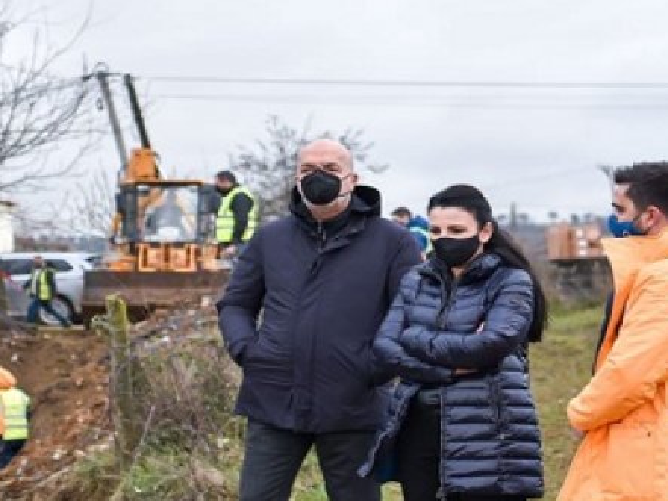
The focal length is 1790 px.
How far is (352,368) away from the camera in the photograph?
6845 mm

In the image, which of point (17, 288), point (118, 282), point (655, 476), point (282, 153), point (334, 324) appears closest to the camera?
point (655, 476)

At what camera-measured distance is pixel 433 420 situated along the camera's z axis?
6.44 metres

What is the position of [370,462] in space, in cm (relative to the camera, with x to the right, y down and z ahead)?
(13, 78, 663)

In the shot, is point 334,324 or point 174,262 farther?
point 174,262

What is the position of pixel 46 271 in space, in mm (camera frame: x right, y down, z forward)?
(-4945, 364, 30670)

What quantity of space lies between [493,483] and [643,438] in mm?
663

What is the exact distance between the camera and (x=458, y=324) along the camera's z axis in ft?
20.7

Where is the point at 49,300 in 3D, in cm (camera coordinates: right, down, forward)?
(-492, 86, 3081)

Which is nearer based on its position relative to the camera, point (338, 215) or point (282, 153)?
point (338, 215)

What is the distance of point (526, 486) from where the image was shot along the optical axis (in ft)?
20.3

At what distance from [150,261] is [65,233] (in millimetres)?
22256

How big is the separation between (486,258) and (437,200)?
0.27 meters

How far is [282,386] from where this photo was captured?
6.92 meters

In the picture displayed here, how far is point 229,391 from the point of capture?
13.3 metres

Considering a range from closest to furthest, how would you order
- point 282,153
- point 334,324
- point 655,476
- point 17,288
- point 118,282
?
1. point 655,476
2. point 334,324
3. point 118,282
4. point 17,288
5. point 282,153

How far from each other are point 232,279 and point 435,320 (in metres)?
1.19

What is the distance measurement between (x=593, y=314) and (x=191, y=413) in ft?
57.7

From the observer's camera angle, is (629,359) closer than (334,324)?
Yes

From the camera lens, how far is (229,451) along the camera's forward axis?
1260cm

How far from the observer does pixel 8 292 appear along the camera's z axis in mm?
33889

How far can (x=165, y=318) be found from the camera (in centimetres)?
2028

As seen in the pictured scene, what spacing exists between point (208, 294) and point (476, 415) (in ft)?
53.1
